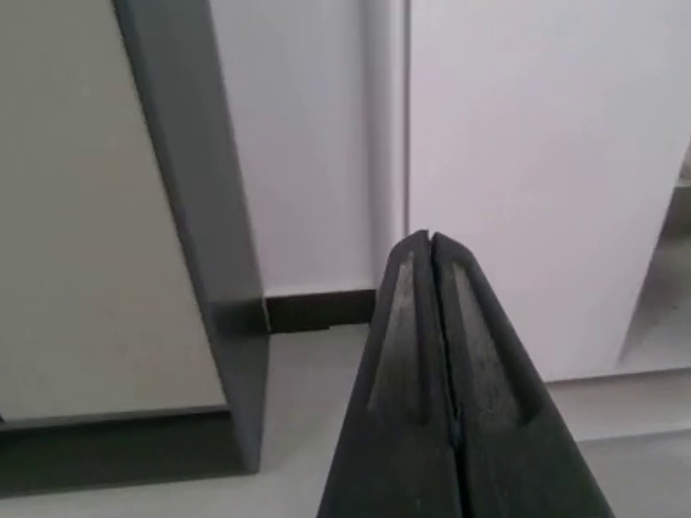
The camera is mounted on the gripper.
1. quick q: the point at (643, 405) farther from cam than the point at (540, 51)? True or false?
true
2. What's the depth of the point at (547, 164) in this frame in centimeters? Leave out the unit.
45.1
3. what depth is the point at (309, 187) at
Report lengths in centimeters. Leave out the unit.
74.3
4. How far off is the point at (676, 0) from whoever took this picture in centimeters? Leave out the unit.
38.2
